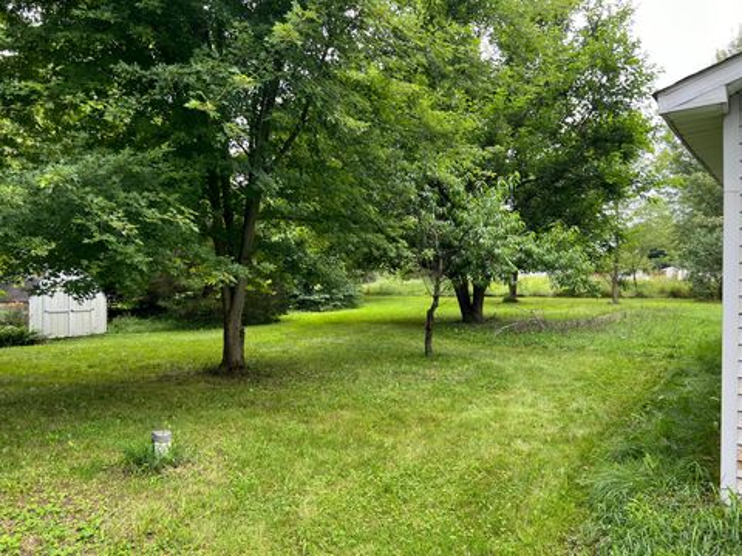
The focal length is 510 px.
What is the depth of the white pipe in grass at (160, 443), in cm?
436.7
